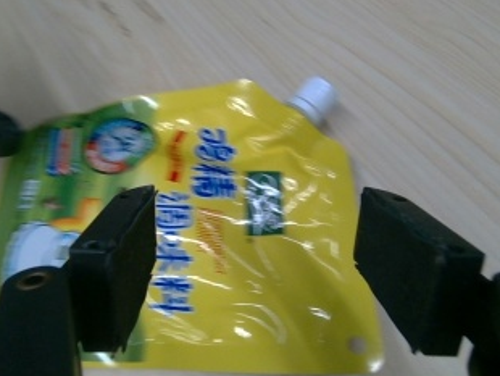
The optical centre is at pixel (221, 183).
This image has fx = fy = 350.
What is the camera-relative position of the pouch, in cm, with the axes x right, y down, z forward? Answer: (0.3, 0.9, 17.4)
